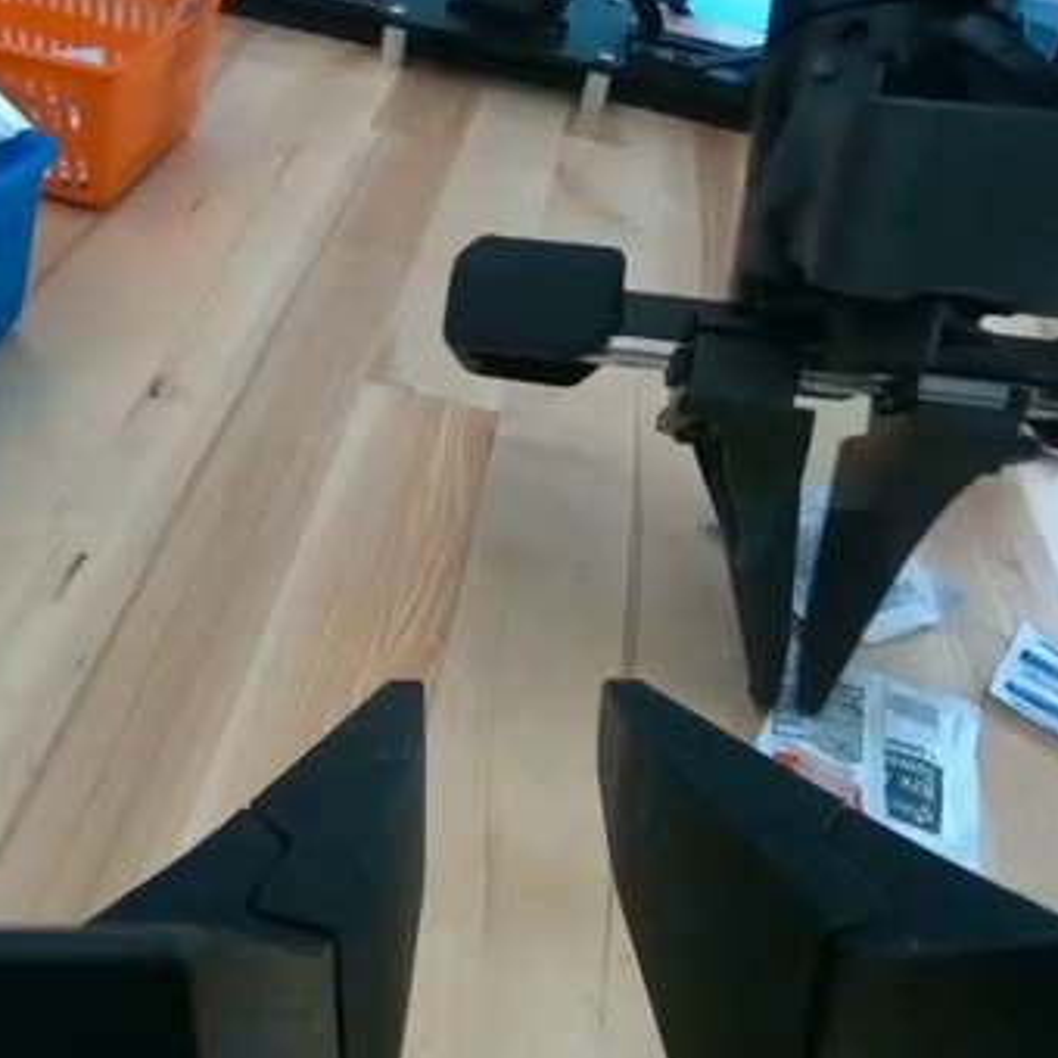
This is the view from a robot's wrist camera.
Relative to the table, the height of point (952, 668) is 0.000 m.
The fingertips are 0.106 m off the table.
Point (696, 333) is 0.076 m above the table.
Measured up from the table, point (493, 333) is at 0.068 m.
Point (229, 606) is 0.000 m above the table.
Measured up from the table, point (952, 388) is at 0.079 m.
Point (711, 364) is 0.072 m above the table.
